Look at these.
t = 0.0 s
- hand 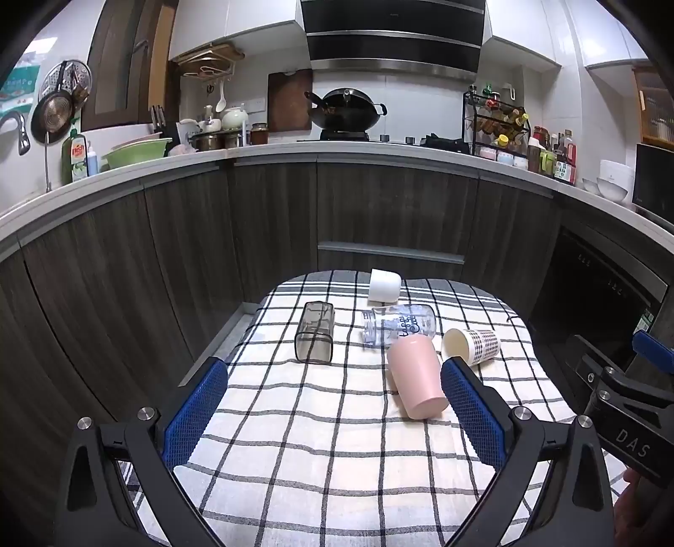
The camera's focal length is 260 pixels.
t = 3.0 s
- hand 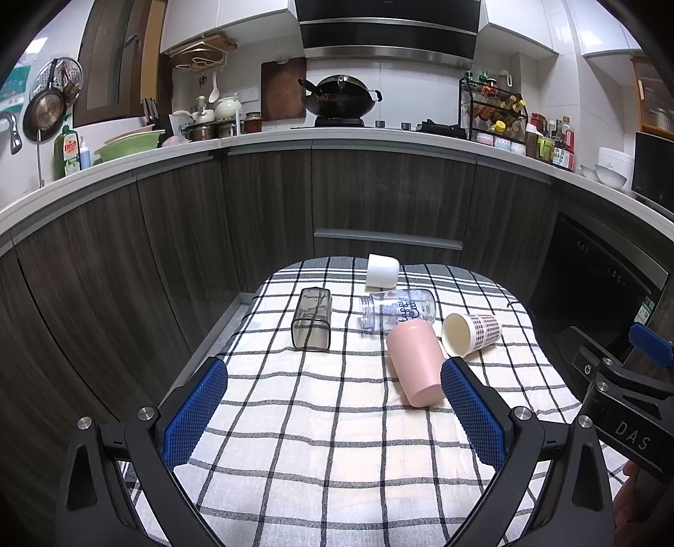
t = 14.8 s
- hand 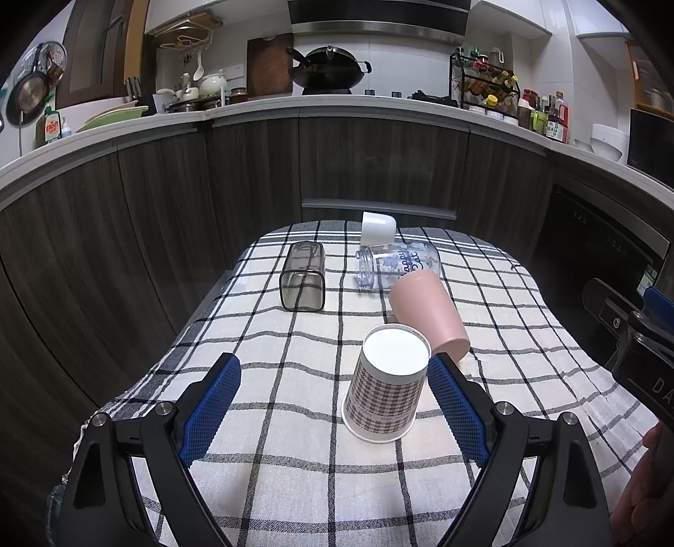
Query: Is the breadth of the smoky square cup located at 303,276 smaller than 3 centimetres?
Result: No
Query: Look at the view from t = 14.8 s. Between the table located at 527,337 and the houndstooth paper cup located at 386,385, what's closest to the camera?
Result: houndstooth paper cup
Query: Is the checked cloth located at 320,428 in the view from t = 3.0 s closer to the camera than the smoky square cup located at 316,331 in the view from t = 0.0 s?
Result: Yes
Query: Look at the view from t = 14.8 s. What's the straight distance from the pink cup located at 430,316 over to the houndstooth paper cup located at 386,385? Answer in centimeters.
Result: 12
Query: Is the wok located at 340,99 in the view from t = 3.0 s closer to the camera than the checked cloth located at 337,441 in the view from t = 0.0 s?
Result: No
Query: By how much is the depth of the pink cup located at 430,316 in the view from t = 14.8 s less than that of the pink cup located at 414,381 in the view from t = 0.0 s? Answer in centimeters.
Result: 4
